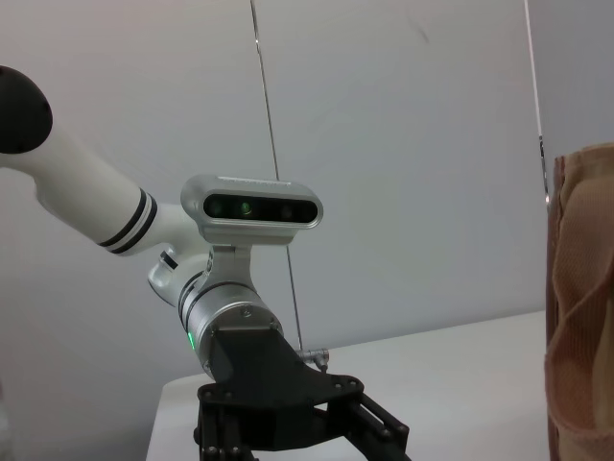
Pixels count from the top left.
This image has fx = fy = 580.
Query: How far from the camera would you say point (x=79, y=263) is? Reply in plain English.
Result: It's about 794 mm away.
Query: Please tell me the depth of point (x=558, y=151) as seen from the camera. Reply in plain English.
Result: Approximately 843 mm.
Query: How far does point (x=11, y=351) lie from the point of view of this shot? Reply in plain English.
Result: Roughly 794 mm from the viewpoint.
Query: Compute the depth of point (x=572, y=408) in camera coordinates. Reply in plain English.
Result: 315 mm or so.
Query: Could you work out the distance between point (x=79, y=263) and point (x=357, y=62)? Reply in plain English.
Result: It comes to 473 mm.
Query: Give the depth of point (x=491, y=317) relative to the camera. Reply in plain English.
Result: Estimated at 883 mm.
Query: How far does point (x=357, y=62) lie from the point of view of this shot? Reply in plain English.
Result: Point (x=357, y=62) sits about 821 mm away.
